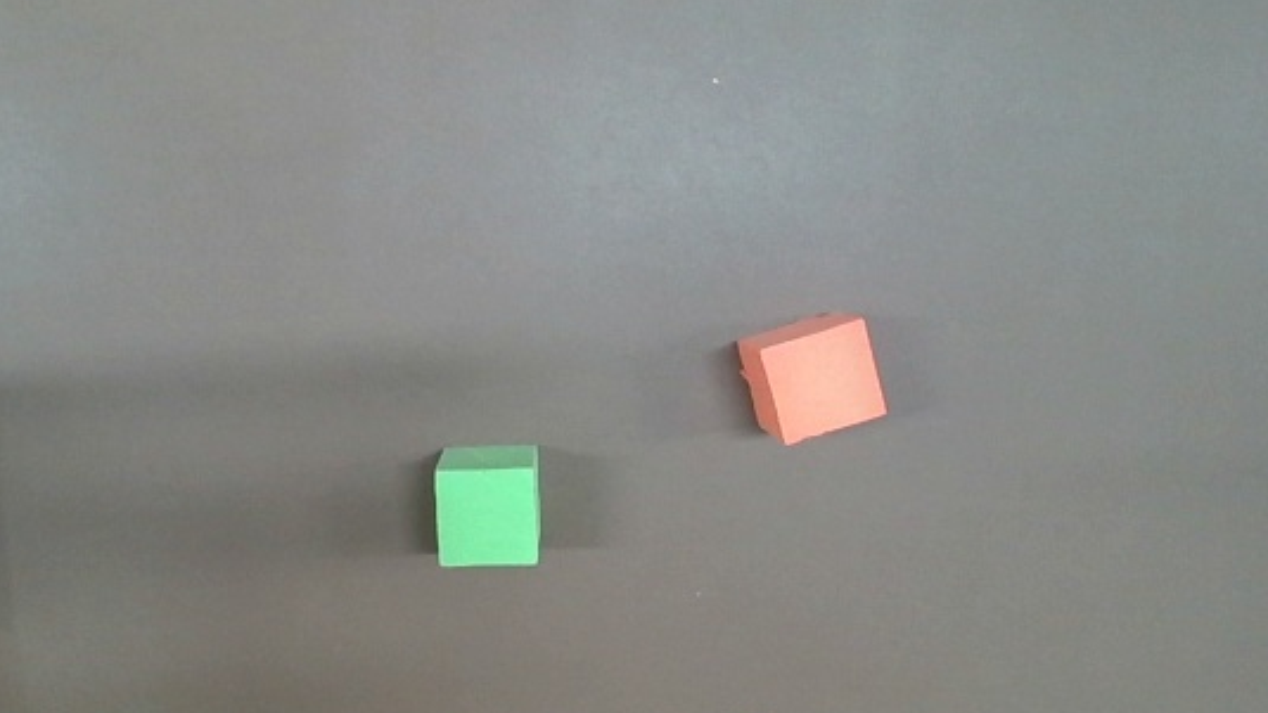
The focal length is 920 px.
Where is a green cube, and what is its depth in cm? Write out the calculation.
Position in the image: (487, 503)
Edges: (434, 506), (539, 506)
Size in pixels = 539 - 434 = 105 px
Real size: about 6.1 cm
Distance from the camera = focal length * real size / size in pixels = 920 * 6.1 / 105 = 53.4 cm
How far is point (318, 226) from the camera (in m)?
0.571
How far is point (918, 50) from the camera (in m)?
0.545
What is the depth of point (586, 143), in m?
0.559
